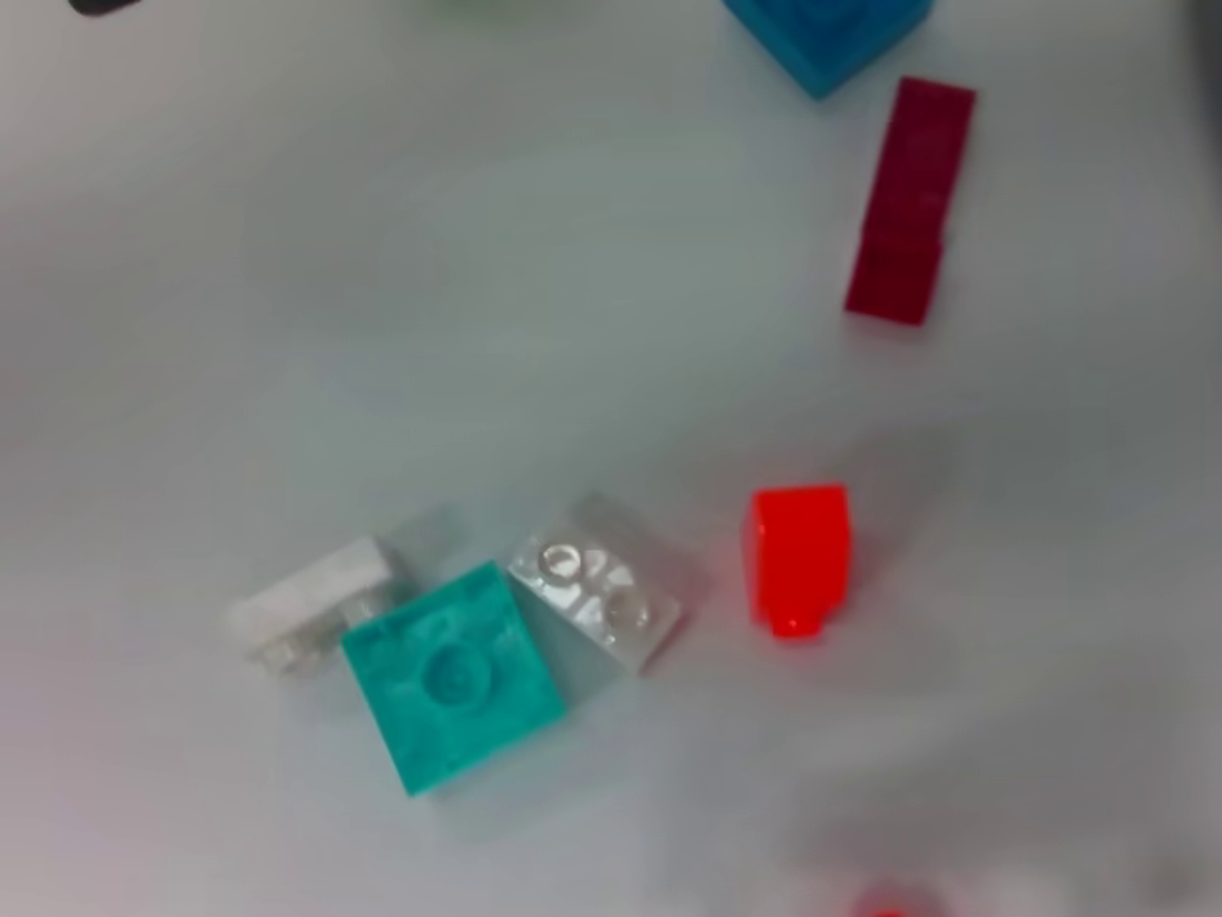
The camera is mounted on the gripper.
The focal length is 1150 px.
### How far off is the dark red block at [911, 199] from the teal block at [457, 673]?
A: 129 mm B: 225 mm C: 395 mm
A: 129 mm

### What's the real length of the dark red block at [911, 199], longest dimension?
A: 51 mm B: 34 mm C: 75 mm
A: 51 mm

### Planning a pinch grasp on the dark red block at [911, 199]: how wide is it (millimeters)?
16 mm.

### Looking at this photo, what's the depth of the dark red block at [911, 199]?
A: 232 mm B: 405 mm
A: 232 mm

